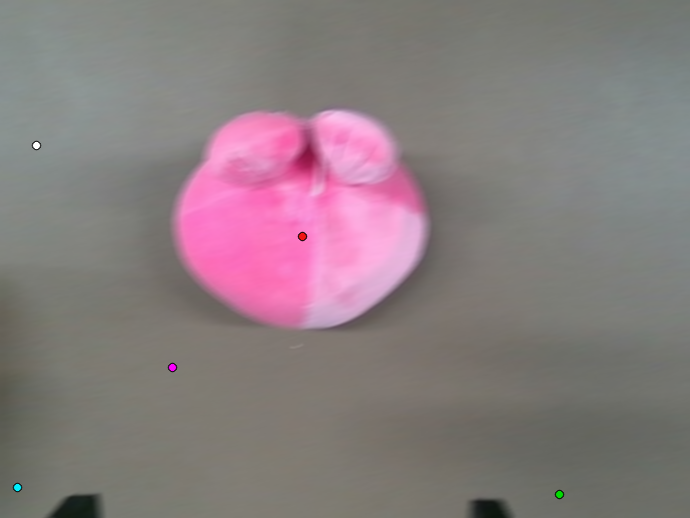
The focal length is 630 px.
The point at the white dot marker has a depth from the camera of 0.53 meters.
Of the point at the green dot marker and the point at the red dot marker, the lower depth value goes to the point at the red dot marker.
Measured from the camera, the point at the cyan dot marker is 0.56 meters away.
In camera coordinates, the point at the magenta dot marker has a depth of 0.56 meters.
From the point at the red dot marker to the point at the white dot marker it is 0.28 meters.
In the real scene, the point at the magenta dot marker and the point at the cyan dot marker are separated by 0.19 meters, point to point.
